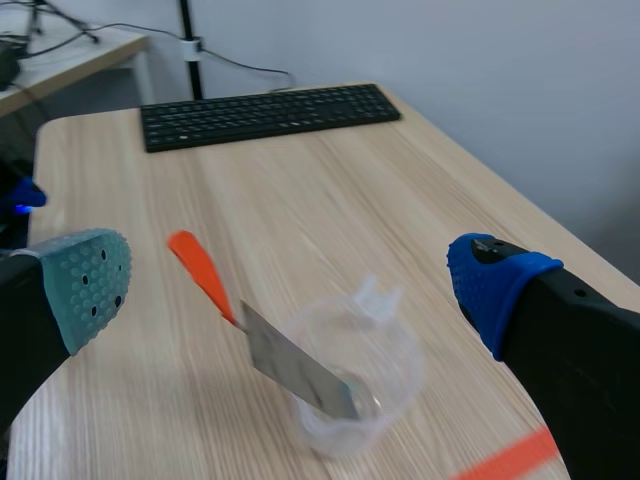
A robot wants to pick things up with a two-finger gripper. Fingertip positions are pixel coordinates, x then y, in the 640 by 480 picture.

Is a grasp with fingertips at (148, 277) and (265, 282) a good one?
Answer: Yes

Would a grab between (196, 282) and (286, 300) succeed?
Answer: No

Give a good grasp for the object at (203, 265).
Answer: [[164, 275], [321, 307]]

